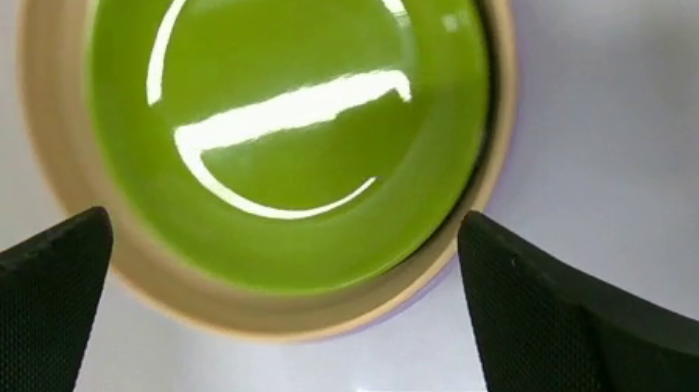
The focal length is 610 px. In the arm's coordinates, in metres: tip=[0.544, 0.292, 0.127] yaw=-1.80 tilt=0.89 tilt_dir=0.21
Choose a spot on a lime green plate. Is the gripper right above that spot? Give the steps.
Lime green plate: at (285, 73)
Going straight down, the gripper lands at: (385, 185)
Gap right in the image ≈ -0.037 m
Gap up in the image ≈ 0.039 m
Image right, in the arm's axes = (cos(yaw), sin(yaw)) = (cos(-1.80), sin(-1.80)) = (-0.227, -0.974)
Image up, in the arm's axes = (-sin(yaw), cos(yaw)) = (0.974, -0.227)
Move = gap right × image right + gap up × image up = -0.037 × (-0.227, -0.974) + 0.039 × (0.974, -0.227) = (0.046, 0.027) m
New position = tip + move = (0.544, 0.292) + (0.046, 0.027) = (0.590, 0.319) m
Distance to move = √(0.046² + 0.027²) = 0.053 m
Lined up (within 0.02 m)? 0.053 ≥ 0.02, so no
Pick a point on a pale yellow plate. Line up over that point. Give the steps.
Pale yellow plate: at (52, 73)
Going straight down, the gripper lands at: (385, 185)
Gap right in the image ≈ -0.139 m
Gap up in the image ≈ 0.040 m
Image right, in the arm's axes = (cos(yaw), sin(yaw)) = (cos(-1.80), sin(-1.80)) = (-0.227, -0.974)
Image up, in the arm's axes = (-sin(yaw), cos(yaw)) = (0.974, -0.227)
Move = gap right × image right + gap up × image up = -0.139 × (-0.227, -0.974) + 0.040 × (0.974, -0.227) = (0.071, 0.126) m
New position = tip + move = (0.544, 0.292) + (0.071, 0.126) = (0.615, 0.418) m
Distance to move = √(0.071² + 0.126²) = 0.145 m
Lined up before the move (within 0.02 m)? 0.145 ≥ 0.02, so no
